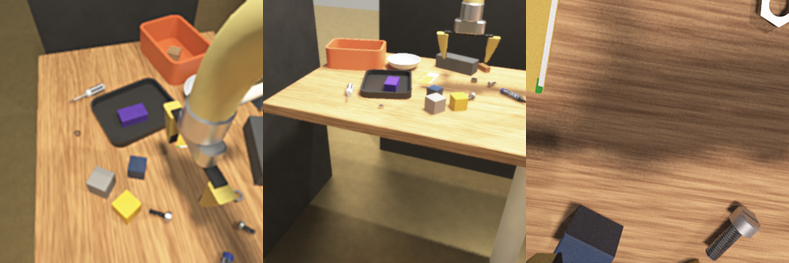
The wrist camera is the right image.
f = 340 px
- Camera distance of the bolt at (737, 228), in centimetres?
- Its depth is about 20.3 cm.
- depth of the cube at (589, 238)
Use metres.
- Roughly 0.203 m from the viewpoint.
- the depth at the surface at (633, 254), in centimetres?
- It's about 23.7 cm away.
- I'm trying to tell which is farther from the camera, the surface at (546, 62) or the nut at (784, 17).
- The surface at (546, 62) is the farther one.
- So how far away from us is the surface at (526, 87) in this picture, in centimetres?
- 20.2 cm.
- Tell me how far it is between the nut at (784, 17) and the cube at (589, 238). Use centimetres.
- Close to 16.4 cm.
